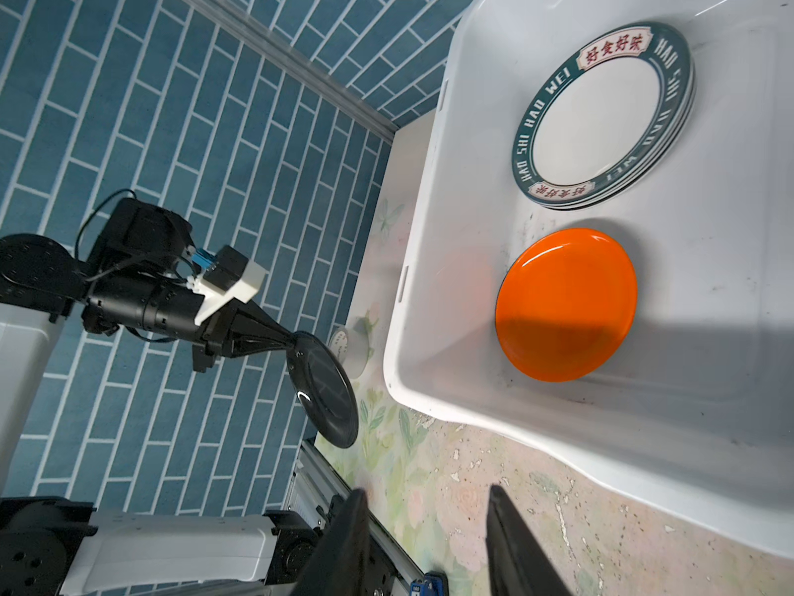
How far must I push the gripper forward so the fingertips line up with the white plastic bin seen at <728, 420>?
12.2 cm along the approach axis.
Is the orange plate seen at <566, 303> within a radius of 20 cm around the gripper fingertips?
No.
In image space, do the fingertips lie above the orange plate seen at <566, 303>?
No.
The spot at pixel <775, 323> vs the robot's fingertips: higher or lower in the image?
The spot at pixel <775, 323> is higher in the image.
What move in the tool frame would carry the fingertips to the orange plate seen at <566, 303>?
The gripper should go 15.6 cm right, 6.3 cm down and 25.4 cm forward.
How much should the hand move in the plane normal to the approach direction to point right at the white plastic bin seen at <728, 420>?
It's 22.7 cm right and 8.9 cm down.
